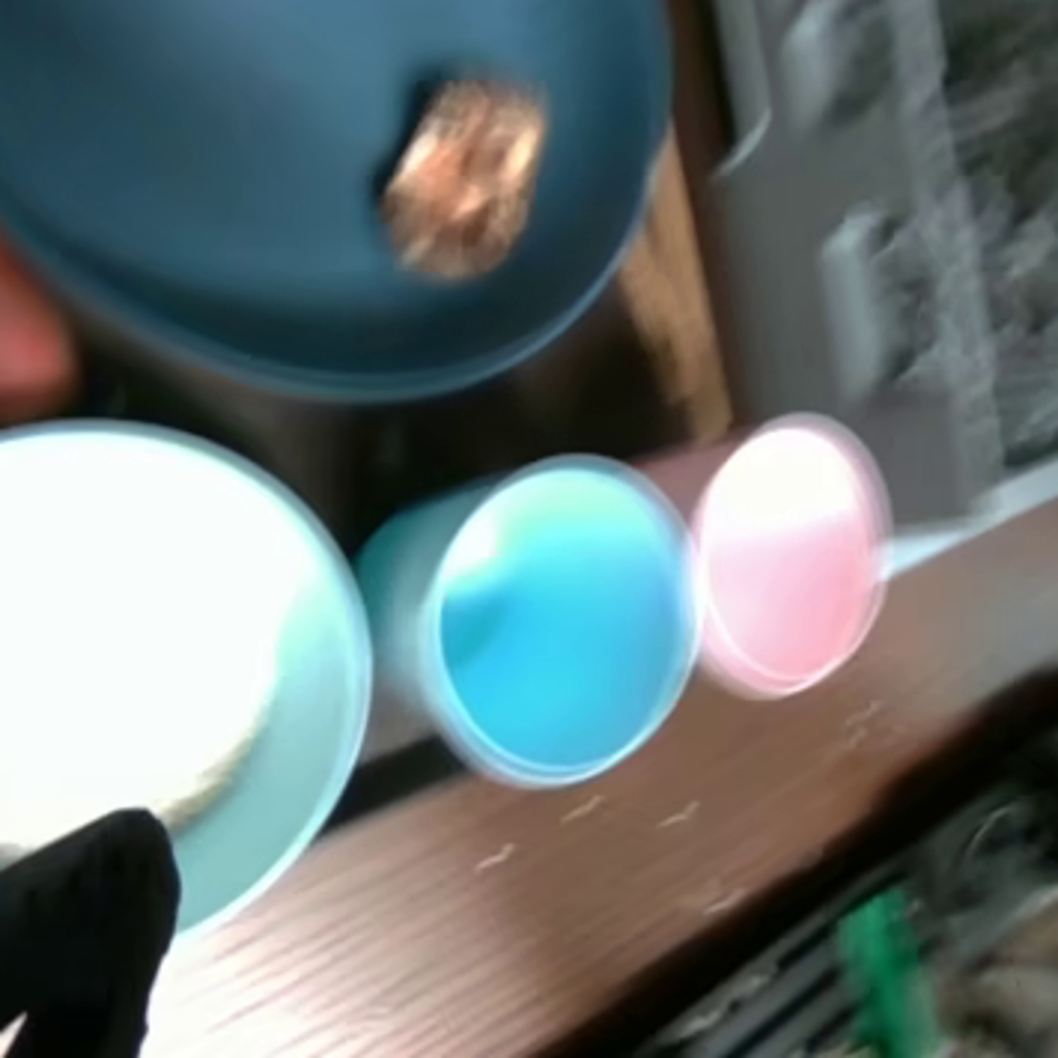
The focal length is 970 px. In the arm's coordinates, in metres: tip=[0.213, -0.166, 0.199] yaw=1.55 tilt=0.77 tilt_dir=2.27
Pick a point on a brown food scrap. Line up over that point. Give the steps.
Brown food scrap: at (457, 207)
Where the gripper would land: (204, 665)
Gap right in the picture ≈ 0.066 m
Gap up in the picture ≈ 0.131 m
Picture right, in the arm's axes = (cos(yaw), sin(yaw)) = (cos(1.55), sin(1.55)) = (0.021, 1.000)
Picture up, in the arm's axes = (-sin(yaw), cos(yaw)) = (-1.000, 0.021)
Move = gap right × picture right + gap up × picture up = 0.066 × (0.021, 1.000) + 0.131 × (-1.000, 0.021) = (-0.130, 0.069) m
New position = tip + move = (0.213, -0.166) + (-0.130, 0.069) = (0.083, -0.097) m
Distance to move = √((-0.130)² + 0.069²) = 0.147 m
Lined up before moving (within 0.02 m)? 0.147 ≥ 0.02, so no
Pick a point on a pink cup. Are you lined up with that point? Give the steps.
Pink cup: at (782, 496)
Where the gripper would land: (204, 665)
Gap right in the picture ≈ 0.140 m
Gap up in the picture ≈ 0.047 m
Picture right, in the arm's axes = (cos(yaw), sin(yaw)) = (cos(1.55), sin(1.55)) = (0.021, 1.000)
Picture up, in the arm's axes = (-sin(yaw), cos(yaw)) = (-1.000, 0.021)
Move = gap right × picture right + gap up × picture up = 0.140 × (0.021, 1.000) + 0.047 × (-1.000, 0.021) = (-0.044, 0.141) m
New position = tip + move = (0.213, -0.166) + (-0.044, 0.141) = (0.169, -0.025) m
Distance to move = √((-0.044)² + 0.141²) = 0.148 m
Lined up (within 0.02 m)? 0.148 ≥ 0.02, so no
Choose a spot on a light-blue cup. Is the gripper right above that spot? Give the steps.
Light-blue cup: at (529, 570)
Where the gripper would land: (204, 665)
Gap right in the picture ≈ 0.094 m
Gap up in the picture ≈ 0.024 m
Picture right, in the arm's axes = (cos(yaw), sin(yaw)) = (cos(1.55), sin(1.55)) = (0.021, 1.000)
Picture up, in the arm's axes = (-sin(yaw), cos(yaw)) = (-1.000, 0.021)
Move = gap right × picture right + gap up × picture up = 0.094 × (0.021, 1.000) + 0.024 × (-1.000, 0.021) = (-0.022, 0.095) m
New position = tip + move = (0.213, -0.166) + (-0.022, 0.095) = (0.191, -0.071) m
Distance to move = √((-0.022)² + 0.095²) = 0.098 m
Lined up (within 0.02 m)? 0.098 ≥ 0.02, so no
